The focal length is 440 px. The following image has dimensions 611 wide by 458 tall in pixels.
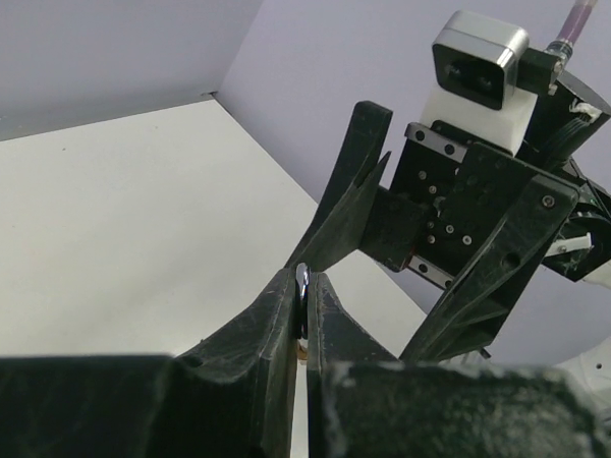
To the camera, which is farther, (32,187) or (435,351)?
(32,187)

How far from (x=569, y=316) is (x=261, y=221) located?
586 mm

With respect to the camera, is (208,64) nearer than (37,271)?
No

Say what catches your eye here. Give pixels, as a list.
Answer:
- shackle (300, 281)

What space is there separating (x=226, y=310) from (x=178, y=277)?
0.085 meters

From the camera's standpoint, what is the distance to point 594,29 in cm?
62.5

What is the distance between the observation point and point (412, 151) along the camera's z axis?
269mm

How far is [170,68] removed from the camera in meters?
0.831

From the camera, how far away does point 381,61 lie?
2.620 ft

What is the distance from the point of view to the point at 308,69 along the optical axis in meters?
0.878

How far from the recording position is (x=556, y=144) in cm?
27.2

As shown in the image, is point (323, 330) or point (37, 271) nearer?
point (323, 330)

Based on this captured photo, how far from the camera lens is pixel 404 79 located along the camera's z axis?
2.587 feet

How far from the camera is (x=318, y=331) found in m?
0.093

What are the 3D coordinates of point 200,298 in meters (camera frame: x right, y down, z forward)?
(-0.149, 0.099, 0.633)

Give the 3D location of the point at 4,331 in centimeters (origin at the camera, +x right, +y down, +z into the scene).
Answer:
(-32.2, 11.0, 48.0)

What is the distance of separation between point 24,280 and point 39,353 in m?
0.093

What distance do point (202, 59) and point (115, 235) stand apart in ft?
1.429
